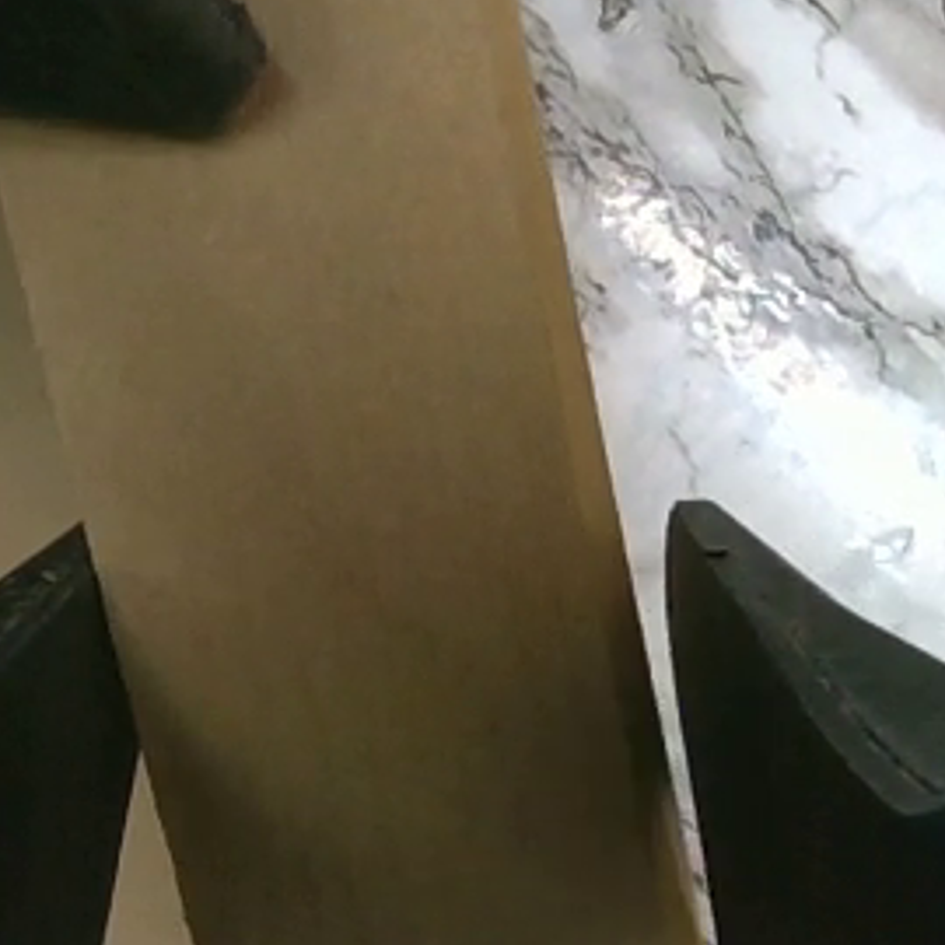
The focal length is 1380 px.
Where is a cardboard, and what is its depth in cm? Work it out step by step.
Position in the image: (309, 327)
Edges: (114, 609), (611, 510)
Size in pixels = √((611 − 114)² + (609 − 510)²) = 507 px
True size ≈ 4.5 cm
Distance = focal length × true size ÷ size in pixels = 1380 × 4.5 ÷ 507 = 12.2 cm
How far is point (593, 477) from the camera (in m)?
0.123
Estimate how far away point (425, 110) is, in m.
0.115
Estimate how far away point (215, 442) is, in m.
0.119
